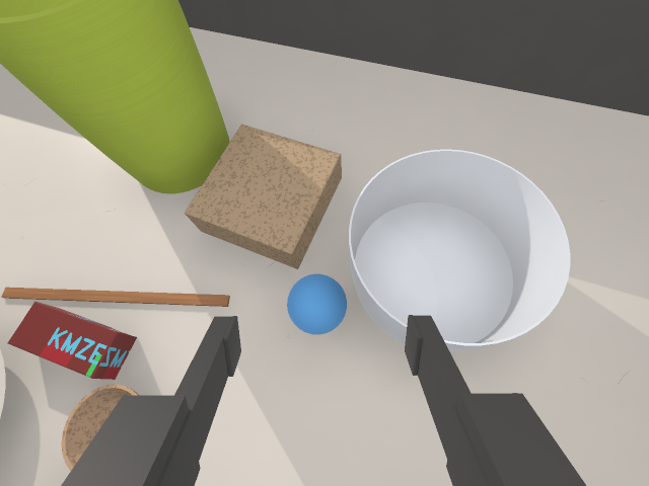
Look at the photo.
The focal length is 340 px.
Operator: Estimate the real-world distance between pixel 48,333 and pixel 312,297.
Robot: 7.6 inches
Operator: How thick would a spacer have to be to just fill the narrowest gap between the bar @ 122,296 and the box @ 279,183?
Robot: 1.6 inches
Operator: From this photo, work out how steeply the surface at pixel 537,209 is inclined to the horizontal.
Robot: 90 degrees
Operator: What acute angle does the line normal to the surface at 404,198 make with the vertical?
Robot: 84 degrees
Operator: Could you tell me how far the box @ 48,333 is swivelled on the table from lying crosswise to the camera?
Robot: 18 degrees
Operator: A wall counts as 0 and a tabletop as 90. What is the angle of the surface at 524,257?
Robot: 4 degrees
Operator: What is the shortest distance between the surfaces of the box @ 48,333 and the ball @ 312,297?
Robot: 4.8 inches
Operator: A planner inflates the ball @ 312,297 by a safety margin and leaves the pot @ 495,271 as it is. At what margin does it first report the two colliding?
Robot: 0.3 inches
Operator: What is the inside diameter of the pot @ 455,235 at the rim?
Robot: 5.0 inches
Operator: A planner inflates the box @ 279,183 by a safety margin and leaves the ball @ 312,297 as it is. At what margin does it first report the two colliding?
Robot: 0.6 inches
